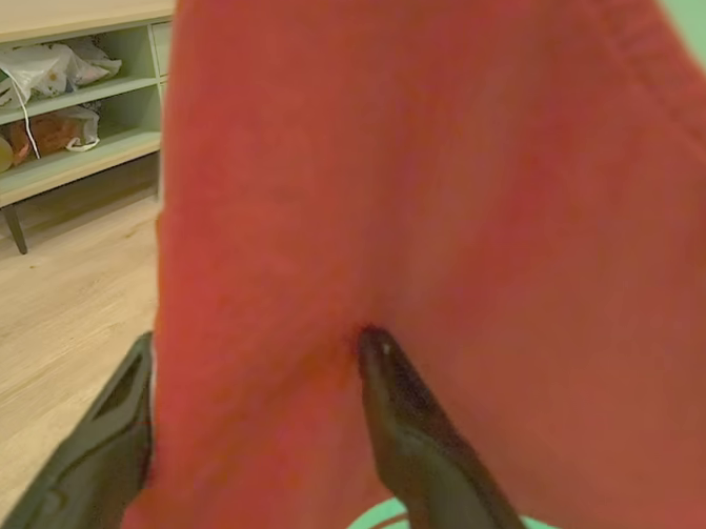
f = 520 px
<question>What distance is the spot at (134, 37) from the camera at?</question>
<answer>1.42 m</answer>
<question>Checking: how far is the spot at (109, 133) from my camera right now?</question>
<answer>1.56 m</answer>
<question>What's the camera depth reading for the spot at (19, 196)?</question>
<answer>1.25 m</answer>
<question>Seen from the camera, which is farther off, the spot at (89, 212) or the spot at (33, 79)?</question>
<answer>the spot at (89, 212)</answer>
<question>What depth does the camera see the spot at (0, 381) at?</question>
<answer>0.86 m</answer>
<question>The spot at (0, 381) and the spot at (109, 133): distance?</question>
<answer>0.95 m</answer>
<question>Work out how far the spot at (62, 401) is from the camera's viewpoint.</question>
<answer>0.82 m</answer>
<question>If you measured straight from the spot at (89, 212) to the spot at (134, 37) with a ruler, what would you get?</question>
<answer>0.53 m</answer>
